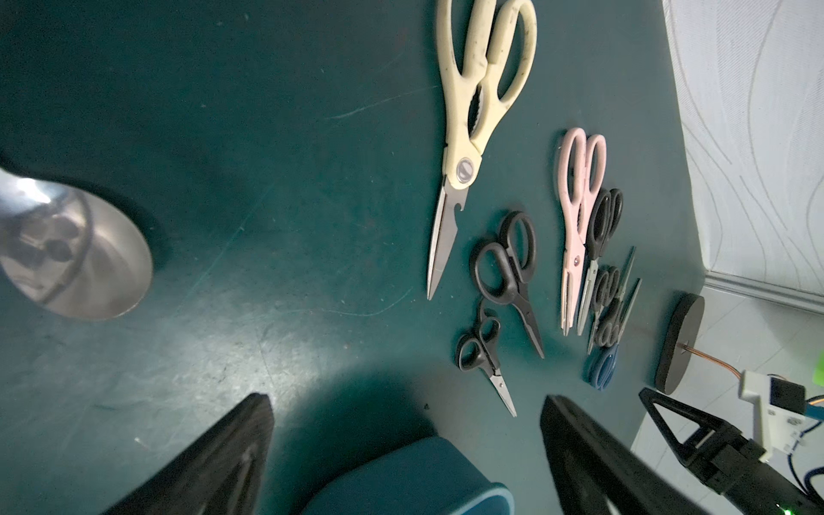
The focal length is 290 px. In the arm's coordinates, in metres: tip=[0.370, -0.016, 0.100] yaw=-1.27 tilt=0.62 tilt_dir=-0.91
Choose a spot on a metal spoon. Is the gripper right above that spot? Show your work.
Metal spoon: pixel (75, 256)
Spot straight below the gripper: (323, 310)
Gap right in the image: about -0.085 m
Gap up in the image: about 0.047 m
Image right, in the arm's axes = (cos(yaw), sin(yaw)) = (cos(-1.27), sin(-1.27)) = (0.296, -0.955)
Image up, in the arm's axes = (-sin(yaw), cos(yaw)) = (0.955, 0.296)
Move = gap right * image right + gap up * image up = -0.085 * (0.296, -0.955) + 0.047 * (0.955, 0.296) = (0.020, 0.095) m
Target = tip + move = (0.370, -0.016) + (0.020, 0.095) = (0.390, 0.079) m
Distance to move = sqrt(0.020^2 + 0.095^2) = 0.097 m
Lined up (within 0.02 m)? 0.097 >= 0.02, so no
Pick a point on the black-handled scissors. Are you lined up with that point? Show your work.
Black-handled scissors: pixel (476, 352)
Spot straight below the gripper: (323, 310)
Gap right in the image: about 0.125 m
Gap up in the image: about -0.069 m
Image right, in the arm's axes = (cos(yaw), sin(yaw)) = (cos(-1.27), sin(-1.27)) = (0.296, -0.955)
Image up, in the arm's axes = (-sin(yaw), cos(yaw)) = (0.955, 0.296)
Move = gap right * image right + gap up * image up = 0.125 * (0.296, -0.955) + (-0.069) * (0.955, 0.296) = (-0.029, -0.140) m
Target = tip + move = (0.370, -0.016) + (-0.029, -0.140) = (0.341, -0.156) m
Distance to move = sqrt((-0.029)^2 + (-0.140)^2) = 0.143 m
Lined up (within 0.02 m)? 0.143 >= 0.02, so no
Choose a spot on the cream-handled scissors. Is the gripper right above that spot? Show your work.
Cream-handled scissors: pixel (485, 52)
Spot straight below the gripper: (323, 310)
Gap right in the image: about 0.105 m
Gap up in the image: about 0.137 m
Image right, in the arm's axes = (cos(yaw), sin(yaw)) = (cos(-1.27), sin(-1.27)) = (0.296, -0.955)
Image up, in the arm's axes = (-sin(yaw), cos(yaw)) = (0.955, 0.296)
Move = gap right * image right + gap up * image up = 0.105 * (0.296, -0.955) + 0.137 * (0.955, 0.296) = (0.162, -0.060) m
Target = tip + move = (0.370, -0.016) + (0.162, -0.060) = (0.532, -0.076) m
Distance to move = sqrt(0.162^2 + (-0.060)^2) = 0.173 m
Lined up (within 0.02 m)? 0.173 >= 0.02, so no
